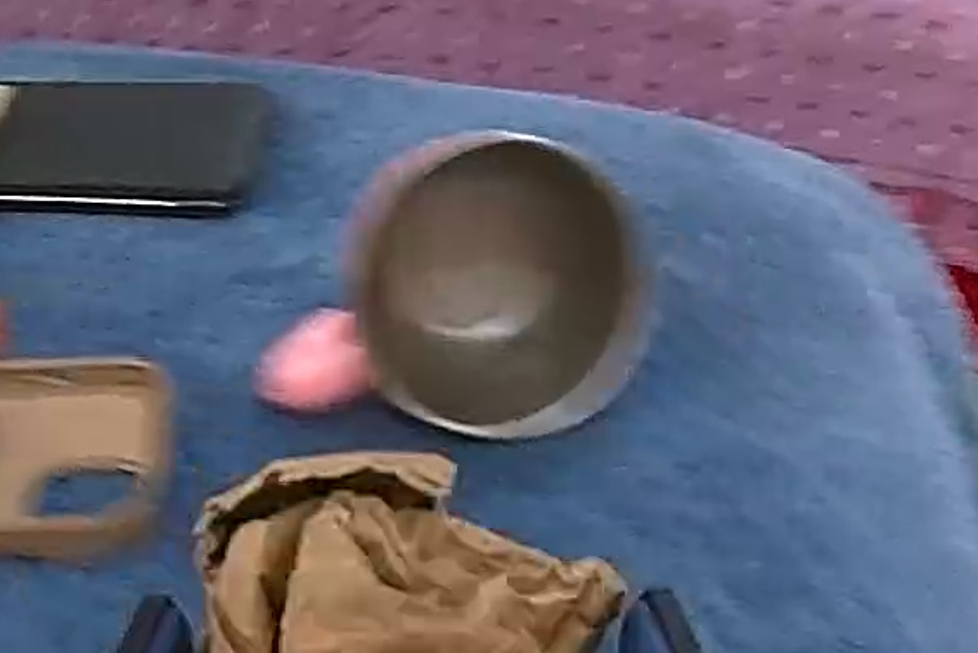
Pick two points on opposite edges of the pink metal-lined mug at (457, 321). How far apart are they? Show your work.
Physical size ≈ 7.8 cm
Opposite edges: (442, 427), (485, 132)
Size in the image = √((485 − 442)² + (427 − 132)²) = 298 px
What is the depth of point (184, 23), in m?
1.019
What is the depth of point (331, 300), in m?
0.349
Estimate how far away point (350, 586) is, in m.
0.115
